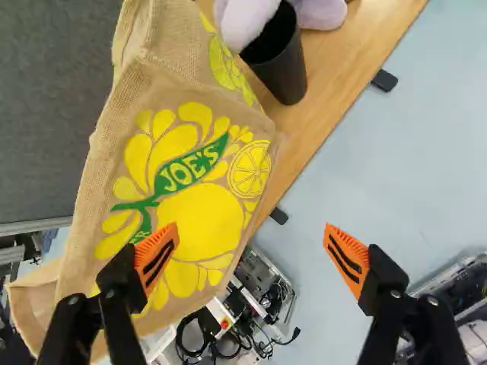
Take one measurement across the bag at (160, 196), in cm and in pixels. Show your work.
Physical size ≈ 31.4 cm
Edges: (84, 166), (250, 233)
Size in the image = √((250 − 84)² + (233 − 166)²) = 179 px
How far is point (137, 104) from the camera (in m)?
0.187
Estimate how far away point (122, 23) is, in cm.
18.2
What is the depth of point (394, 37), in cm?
31.6
